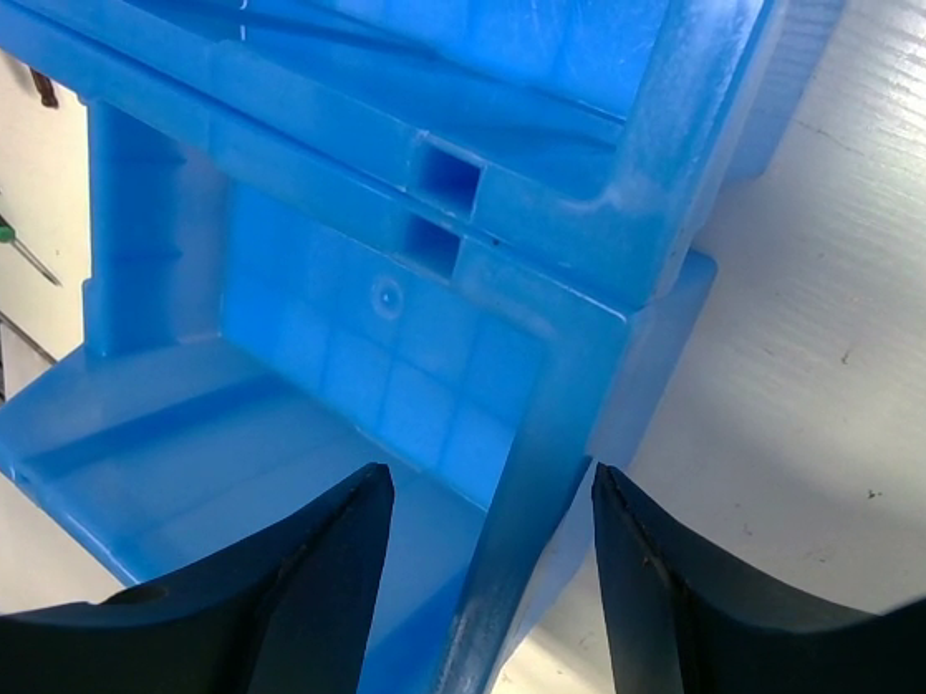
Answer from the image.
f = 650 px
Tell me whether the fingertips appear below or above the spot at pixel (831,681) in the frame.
Above.
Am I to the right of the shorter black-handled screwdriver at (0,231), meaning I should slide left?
Yep.
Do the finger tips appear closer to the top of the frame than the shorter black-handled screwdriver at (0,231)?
Nope.
